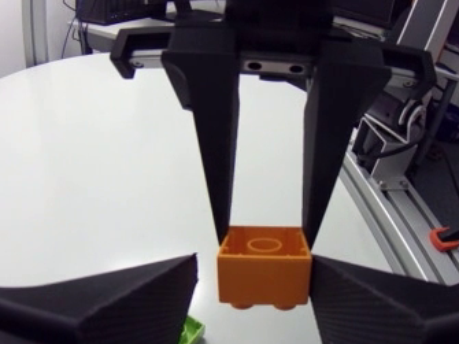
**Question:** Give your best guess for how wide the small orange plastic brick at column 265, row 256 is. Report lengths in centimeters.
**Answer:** 3.1 cm

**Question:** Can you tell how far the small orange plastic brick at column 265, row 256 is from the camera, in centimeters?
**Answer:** 10.2 cm

